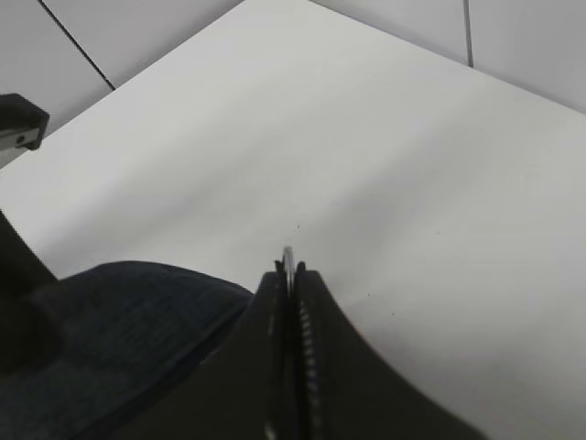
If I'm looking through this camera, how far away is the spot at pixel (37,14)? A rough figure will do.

57 centimetres from the camera.

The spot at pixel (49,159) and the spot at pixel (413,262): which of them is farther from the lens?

Farther: the spot at pixel (49,159)

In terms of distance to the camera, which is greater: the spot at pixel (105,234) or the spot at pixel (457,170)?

Farther: the spot at pixel (105,234)

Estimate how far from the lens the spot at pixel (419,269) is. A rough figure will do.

31 centimetres from the camera.

